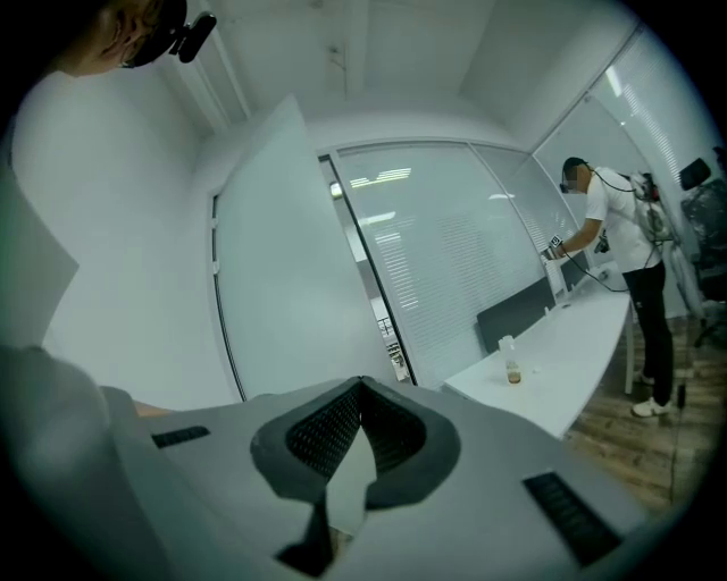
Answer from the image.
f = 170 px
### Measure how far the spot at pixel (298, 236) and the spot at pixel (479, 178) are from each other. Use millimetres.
Somewhere around 1406 millimetres.

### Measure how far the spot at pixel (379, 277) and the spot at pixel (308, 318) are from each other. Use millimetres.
Somewhere around 402 millimetres.

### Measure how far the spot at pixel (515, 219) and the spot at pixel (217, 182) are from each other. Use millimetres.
Somewhere around 2218 millimetres.

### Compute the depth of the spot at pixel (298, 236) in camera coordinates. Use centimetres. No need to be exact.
Estimated at 87 centimetres.

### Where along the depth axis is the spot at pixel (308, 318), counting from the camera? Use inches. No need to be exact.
That's 31 inches.

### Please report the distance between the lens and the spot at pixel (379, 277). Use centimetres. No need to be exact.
The spot at pixel (379, 277) sits about 84 centimetres away.

